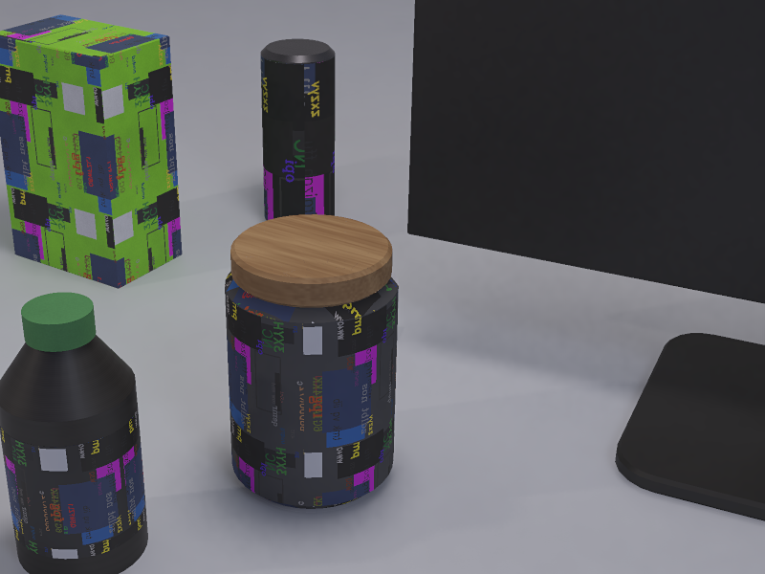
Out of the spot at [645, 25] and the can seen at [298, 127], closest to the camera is the spot at [645, 25].
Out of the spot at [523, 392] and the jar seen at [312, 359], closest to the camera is the jar seen at [312, 359].
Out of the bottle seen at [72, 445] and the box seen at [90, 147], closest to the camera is the bottle.
